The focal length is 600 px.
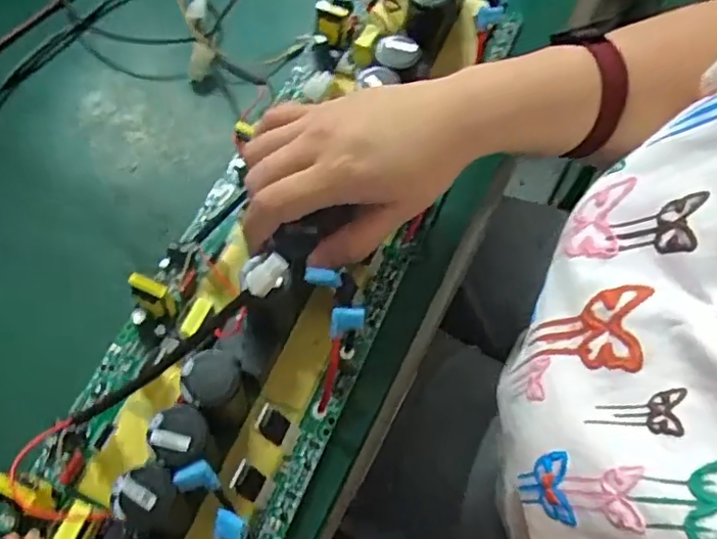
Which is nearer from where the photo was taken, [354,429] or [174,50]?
[354,429]

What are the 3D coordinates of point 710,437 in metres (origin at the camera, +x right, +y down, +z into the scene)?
(0.122, 0.059, 0.215)

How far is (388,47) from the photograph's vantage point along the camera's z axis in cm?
39.7

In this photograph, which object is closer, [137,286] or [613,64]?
[137,286]

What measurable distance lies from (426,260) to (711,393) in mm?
199

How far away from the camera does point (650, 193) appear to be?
289mm

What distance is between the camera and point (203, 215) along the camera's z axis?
38.7 cm

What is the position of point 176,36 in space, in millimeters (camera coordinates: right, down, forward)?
(-135, -171, 443)

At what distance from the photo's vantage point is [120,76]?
17.18 inches

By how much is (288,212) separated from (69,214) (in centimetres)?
17.0

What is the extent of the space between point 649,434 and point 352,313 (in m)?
0.142

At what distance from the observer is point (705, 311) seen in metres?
0.242

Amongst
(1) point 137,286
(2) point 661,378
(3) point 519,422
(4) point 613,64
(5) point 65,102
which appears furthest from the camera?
(5) point 65,102

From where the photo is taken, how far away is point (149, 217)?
0.396 metres

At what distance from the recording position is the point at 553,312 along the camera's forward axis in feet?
0.996

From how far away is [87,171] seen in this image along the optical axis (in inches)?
15.69

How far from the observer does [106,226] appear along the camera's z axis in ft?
1.283

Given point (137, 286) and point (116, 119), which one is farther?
point (116, 119)

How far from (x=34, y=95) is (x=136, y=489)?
0.983 ft

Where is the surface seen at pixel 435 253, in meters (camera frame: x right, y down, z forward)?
(0.050, -0.010, 0.401)

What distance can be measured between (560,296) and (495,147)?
97 mm

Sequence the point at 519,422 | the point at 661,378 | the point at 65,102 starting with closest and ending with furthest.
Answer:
the point at 661,378
the point at 519,422
the point at 65,102

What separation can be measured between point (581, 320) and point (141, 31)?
1.194 feet
